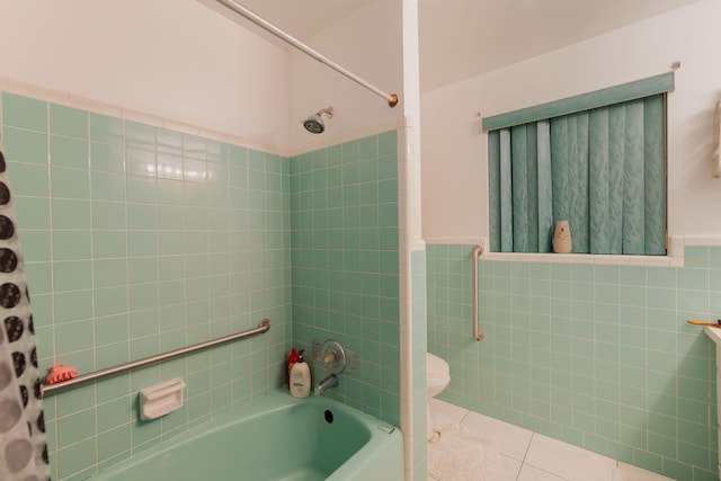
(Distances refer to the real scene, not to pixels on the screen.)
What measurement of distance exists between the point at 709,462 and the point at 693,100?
5.78ft

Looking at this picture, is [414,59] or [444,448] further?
[444,448]

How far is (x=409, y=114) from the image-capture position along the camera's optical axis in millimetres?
1254

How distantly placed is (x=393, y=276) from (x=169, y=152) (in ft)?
3.47

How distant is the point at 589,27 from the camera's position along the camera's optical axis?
1.61 meters

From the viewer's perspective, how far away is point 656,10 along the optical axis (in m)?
1.49

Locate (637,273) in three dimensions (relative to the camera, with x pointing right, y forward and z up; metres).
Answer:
(1.47, 1.57, -0.17)

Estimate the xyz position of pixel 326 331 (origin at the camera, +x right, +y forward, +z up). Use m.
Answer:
(-0.18, 1.50, -0.46)

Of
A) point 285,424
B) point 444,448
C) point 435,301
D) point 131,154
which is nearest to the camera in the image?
point 131,154

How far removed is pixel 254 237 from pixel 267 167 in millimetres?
376

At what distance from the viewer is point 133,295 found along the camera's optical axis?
43.8 inches

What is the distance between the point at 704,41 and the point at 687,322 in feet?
4.50

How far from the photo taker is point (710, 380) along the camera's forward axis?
4.59 ft

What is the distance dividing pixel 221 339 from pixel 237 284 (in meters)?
0.25

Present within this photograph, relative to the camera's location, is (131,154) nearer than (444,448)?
Yes

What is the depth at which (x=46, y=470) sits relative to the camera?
24.3 inches

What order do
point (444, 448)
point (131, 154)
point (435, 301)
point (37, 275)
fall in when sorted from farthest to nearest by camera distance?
1. point (435, 301)
2. point (444, 448)
3. point (131, 154)
4. point (37, 275)

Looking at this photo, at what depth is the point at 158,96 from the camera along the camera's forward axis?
46.7 inches

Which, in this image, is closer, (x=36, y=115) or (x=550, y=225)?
(x=36, y=115)

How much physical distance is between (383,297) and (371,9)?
50.5 inches

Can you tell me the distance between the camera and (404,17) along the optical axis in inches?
48.2

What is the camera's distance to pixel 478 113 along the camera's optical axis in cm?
208

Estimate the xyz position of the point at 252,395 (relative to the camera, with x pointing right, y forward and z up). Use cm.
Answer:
(-54, 147, -78)
